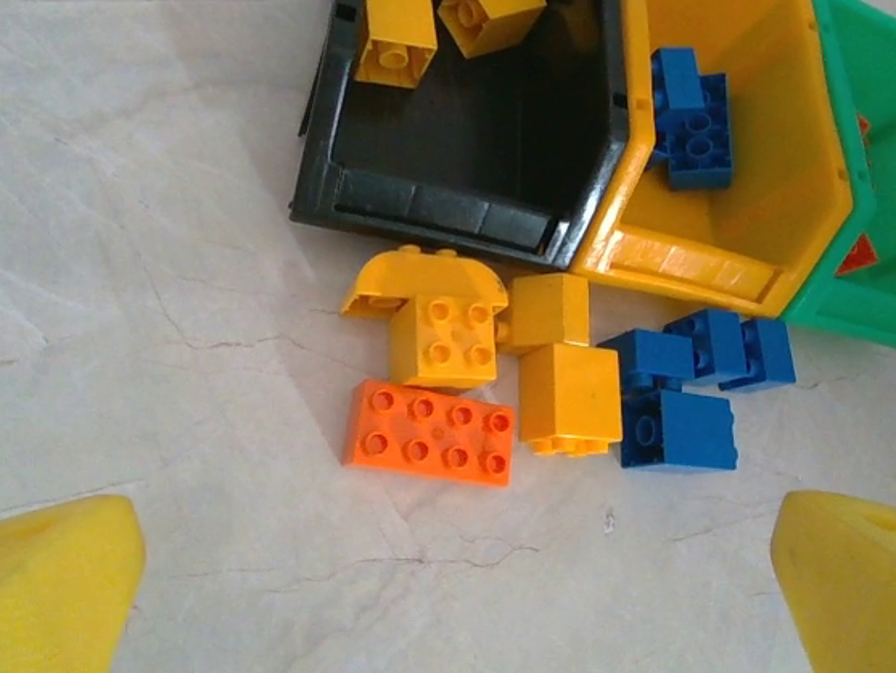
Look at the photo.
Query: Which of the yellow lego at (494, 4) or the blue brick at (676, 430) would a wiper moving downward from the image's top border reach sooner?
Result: the yellow lego
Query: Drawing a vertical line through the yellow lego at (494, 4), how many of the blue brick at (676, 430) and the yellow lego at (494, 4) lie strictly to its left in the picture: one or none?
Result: none
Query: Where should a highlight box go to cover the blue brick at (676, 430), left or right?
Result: right
